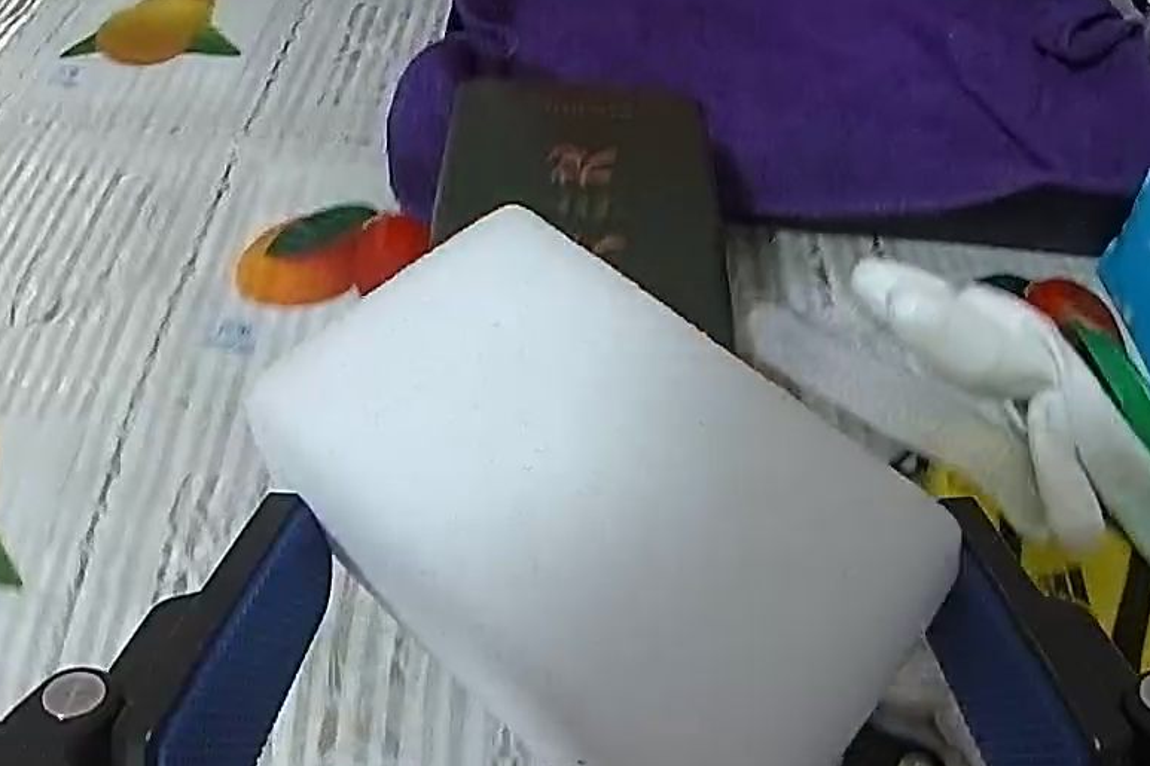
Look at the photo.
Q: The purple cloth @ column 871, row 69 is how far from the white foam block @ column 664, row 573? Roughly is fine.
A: 14in.
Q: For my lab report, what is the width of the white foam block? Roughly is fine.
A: 2in.
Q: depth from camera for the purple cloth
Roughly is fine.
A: 16in.
